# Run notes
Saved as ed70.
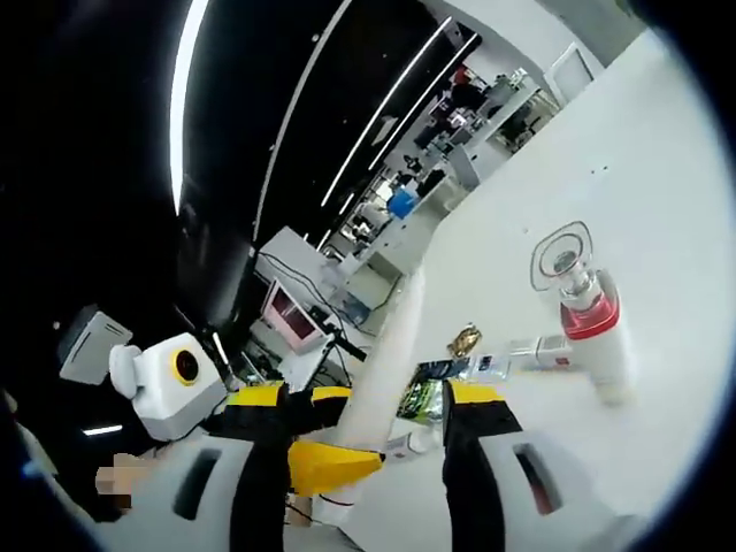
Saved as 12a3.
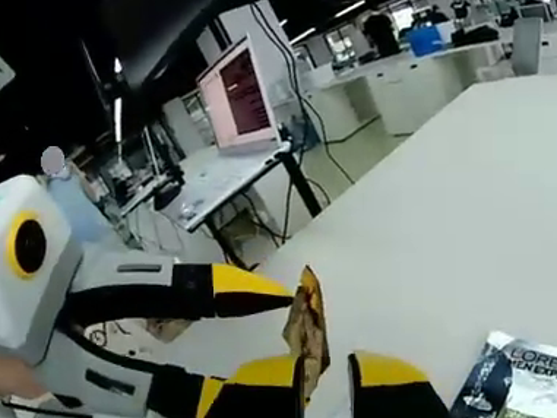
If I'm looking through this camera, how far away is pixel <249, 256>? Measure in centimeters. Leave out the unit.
218
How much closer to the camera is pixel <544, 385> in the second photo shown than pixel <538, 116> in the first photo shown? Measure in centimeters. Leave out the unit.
192
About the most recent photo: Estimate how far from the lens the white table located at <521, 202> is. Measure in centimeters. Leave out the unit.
31
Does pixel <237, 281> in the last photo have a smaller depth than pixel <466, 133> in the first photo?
Yes
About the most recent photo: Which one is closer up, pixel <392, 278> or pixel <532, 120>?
pixel <392, 278>
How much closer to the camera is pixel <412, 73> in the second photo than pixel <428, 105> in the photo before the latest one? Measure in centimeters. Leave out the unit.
257
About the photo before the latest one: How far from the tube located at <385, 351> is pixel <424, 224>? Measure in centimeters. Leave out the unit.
270
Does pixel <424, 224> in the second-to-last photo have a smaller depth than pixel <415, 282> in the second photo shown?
No
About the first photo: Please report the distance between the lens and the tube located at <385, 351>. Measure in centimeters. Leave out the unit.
12
